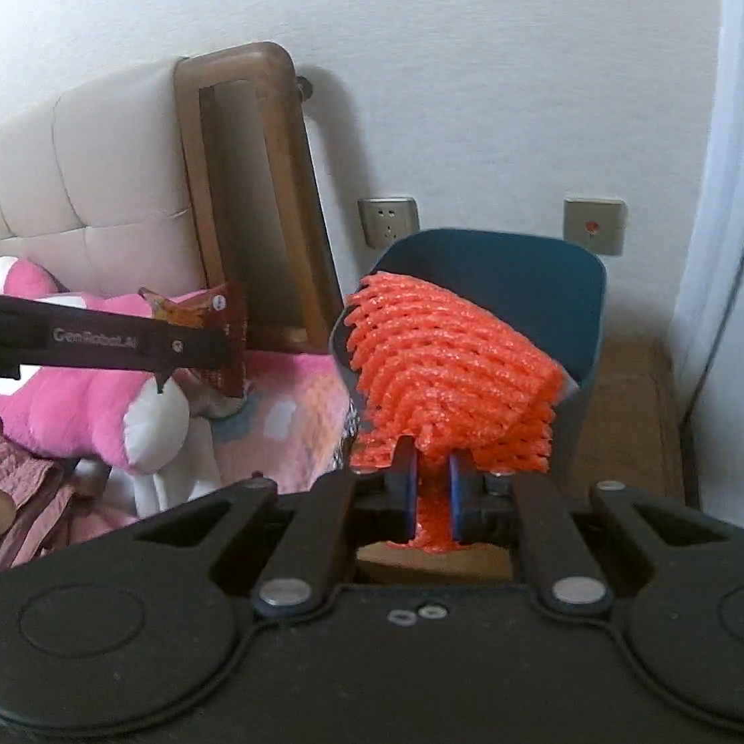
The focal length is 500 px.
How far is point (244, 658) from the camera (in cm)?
4.3
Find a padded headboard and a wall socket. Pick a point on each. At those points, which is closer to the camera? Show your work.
Padded headboard: pixel (109, 186), depth ≈ 57.6 cm
Wall socket: pixel (387, 219), depth ≈ 70.0 cm
Compare the depths: 57.6 < 70.0
Closer to the camera: padded headboard
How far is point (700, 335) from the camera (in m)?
0.644
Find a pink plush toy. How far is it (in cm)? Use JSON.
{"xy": [57, 412], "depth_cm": 47.4}
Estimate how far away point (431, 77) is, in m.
0.542
